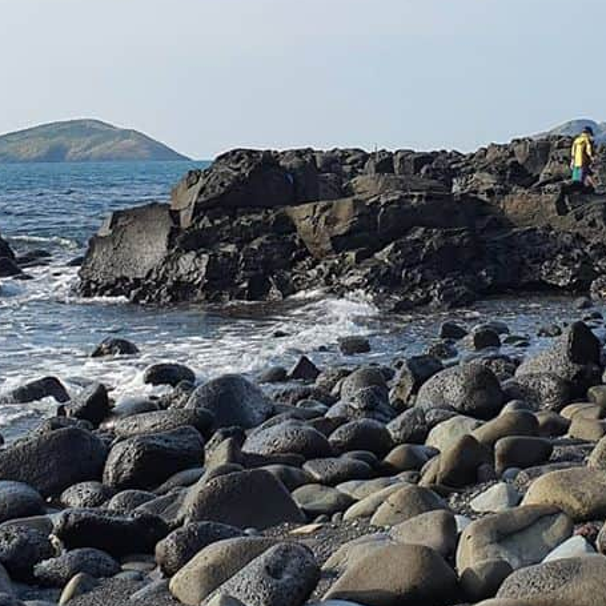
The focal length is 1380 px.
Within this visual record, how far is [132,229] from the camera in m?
25.0

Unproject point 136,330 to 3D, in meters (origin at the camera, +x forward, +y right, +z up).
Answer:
(19.74, -2.34, -0.38)

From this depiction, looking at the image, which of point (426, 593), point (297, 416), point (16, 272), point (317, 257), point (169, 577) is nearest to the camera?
point (426, 593)

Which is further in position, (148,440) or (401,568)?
(148,440)

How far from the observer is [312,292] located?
892 inches

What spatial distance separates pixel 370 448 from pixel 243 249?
47.7ft

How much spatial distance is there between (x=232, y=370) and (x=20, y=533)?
8.25 m

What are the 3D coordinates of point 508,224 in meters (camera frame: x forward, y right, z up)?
(24.18, 3.63, 1.39)

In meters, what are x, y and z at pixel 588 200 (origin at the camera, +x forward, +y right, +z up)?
(24.94, 5.23, 1.87)

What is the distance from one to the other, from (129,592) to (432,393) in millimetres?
4940

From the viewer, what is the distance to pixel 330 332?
733 inches

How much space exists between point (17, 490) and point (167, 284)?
15.2 m

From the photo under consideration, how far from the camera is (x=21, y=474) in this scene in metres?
9.57

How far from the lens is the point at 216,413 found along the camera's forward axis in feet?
36.9

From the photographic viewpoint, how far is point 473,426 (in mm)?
9376

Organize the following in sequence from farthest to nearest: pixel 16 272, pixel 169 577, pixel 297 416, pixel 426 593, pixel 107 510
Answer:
1. pixel 16 272
2. pixel 297 416
3. pixel 107 510
4. pixel 169 577
5. pixel 426 593

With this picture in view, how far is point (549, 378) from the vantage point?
11.7 meters

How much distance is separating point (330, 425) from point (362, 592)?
510 centimetres

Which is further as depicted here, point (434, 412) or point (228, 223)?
point (228, 223)

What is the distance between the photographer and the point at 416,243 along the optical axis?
22.5 metres

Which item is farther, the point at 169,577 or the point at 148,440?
the point at 148,440

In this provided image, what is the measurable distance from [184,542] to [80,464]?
291 centimetres

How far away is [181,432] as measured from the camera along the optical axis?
9.87m
